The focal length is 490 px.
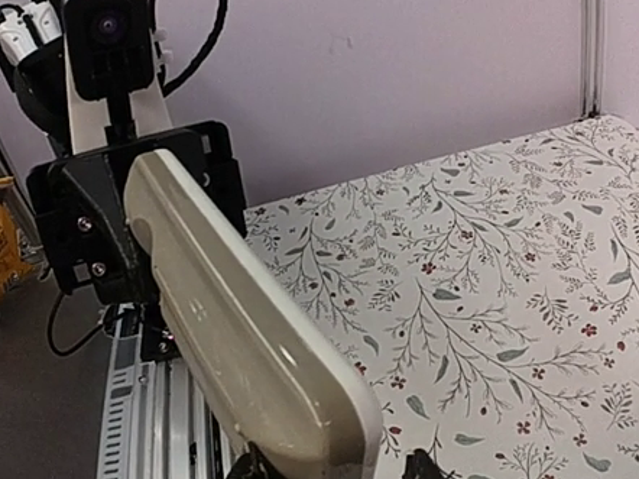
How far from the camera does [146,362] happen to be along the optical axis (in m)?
0.564

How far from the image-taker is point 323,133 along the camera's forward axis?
77.9 centimetres

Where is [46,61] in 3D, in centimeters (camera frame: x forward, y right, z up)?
(23.9, -15.6, 10.0)

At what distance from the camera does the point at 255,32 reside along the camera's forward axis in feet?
2.172

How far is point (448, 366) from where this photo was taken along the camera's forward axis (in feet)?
1.557

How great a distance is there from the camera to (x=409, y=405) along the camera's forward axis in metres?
0.452

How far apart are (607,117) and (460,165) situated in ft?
1.018

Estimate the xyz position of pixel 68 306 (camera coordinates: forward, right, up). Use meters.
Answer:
(0.676, -0.378, -0.103)

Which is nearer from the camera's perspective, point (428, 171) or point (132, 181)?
point (132, 181)

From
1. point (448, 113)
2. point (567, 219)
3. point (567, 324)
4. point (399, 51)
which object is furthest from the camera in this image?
point (448, 113)

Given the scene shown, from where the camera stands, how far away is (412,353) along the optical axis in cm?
49.8

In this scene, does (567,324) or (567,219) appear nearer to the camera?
(567,324)

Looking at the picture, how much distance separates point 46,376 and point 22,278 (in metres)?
0.258

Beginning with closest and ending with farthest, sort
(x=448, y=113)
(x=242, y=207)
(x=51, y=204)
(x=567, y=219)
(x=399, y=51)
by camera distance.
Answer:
(x=51, y=204) < (x=242, y=207) < (x=567, y=219) < (x=399, y=51) < (x=448, y=113)

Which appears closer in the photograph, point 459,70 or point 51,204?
point 51,204

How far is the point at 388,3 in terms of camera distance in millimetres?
668

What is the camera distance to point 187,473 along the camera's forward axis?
0.439m

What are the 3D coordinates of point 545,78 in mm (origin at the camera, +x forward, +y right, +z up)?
(786, 405, 284)

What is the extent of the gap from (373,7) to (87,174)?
1.977ft

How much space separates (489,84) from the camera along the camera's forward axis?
77.6cm

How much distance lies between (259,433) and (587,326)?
0.481 m

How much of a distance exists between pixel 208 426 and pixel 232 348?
43.2cm

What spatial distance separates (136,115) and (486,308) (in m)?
0.429
